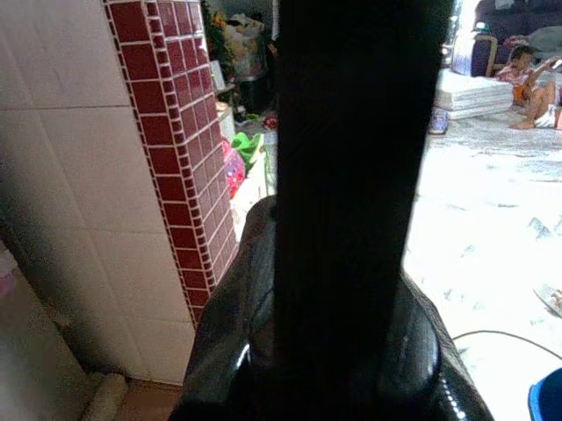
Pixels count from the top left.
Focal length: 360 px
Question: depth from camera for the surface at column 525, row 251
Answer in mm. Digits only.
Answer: 1276

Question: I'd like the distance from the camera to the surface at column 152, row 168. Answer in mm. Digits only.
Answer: 591

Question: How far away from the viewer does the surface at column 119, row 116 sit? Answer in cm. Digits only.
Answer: 55.5

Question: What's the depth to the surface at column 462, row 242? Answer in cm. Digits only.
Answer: 134.4

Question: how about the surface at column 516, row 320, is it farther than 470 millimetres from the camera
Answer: yep

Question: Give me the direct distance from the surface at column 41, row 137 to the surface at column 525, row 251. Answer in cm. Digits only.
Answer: 147.2

